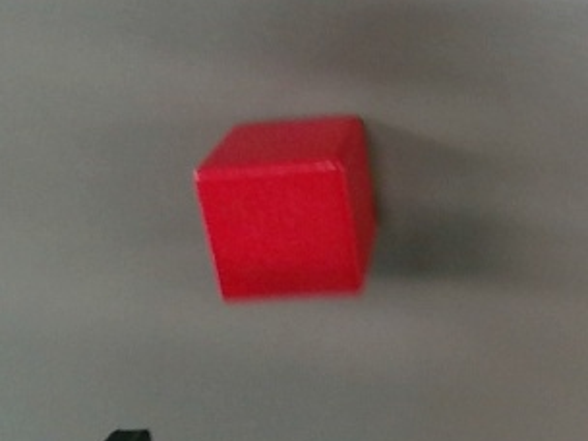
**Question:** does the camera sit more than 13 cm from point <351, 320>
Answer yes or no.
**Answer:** Yes.

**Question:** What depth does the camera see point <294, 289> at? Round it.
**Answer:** About 26 cm.

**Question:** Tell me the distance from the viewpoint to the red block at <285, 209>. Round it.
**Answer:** About 24 cm.

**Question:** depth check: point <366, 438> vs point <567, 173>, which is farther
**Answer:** Point <366, 438>.

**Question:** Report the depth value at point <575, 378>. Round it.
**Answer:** About 30 cm.

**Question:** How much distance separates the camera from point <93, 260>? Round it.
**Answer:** About 32 cm.

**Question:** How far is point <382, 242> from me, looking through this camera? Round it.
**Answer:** About 29 cm.

